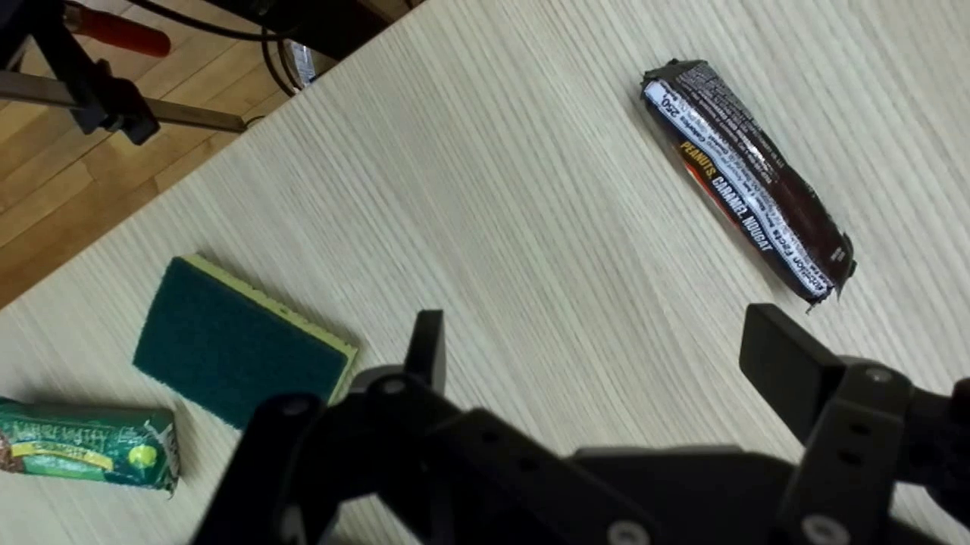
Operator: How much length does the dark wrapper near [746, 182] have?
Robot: I'd put the dark wrapper near [746, 182] at 12.3 centimeters.
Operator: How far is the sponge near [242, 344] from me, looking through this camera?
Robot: The depth is 29.3 centimeters.
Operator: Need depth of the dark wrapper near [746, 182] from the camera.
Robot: Its depth is about 23.0 centimeters.
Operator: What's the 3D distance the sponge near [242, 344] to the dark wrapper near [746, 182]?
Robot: Just about 25.7 centimeters.
